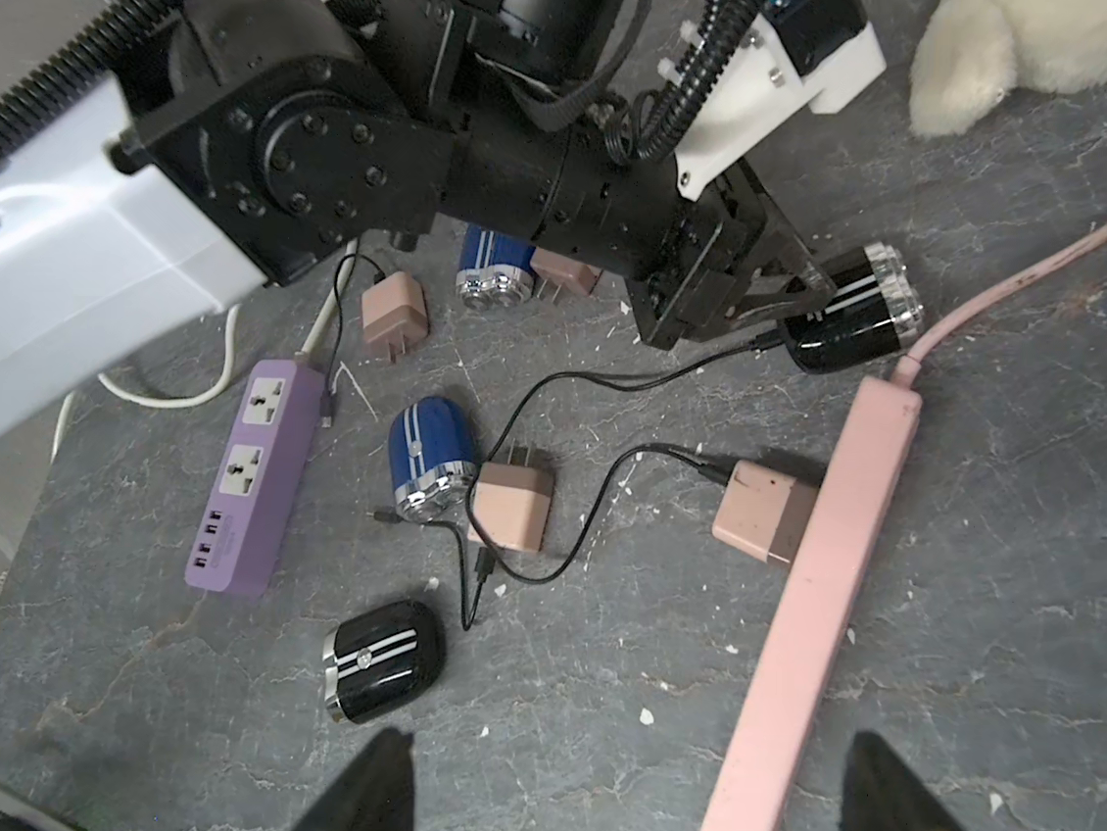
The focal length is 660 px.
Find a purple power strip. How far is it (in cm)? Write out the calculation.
Pixel: (267, 449)
Opposite edges: (221, 466), (296, 490)
Span in pixels = √((296 - 221)² + (490 - 466)²) = 79 px
Physical span ≈ 5.7 cm
Depth = focal length × physical span / span in pixels = 660 × 5.7 / 79 = 47.6 cm
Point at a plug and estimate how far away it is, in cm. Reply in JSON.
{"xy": [763, 514], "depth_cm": 32.4}
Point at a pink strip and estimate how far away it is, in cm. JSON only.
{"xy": [881, 424], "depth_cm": 30.3}
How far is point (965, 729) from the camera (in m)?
0.290
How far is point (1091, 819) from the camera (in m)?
0.265
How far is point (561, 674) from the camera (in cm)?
36.6
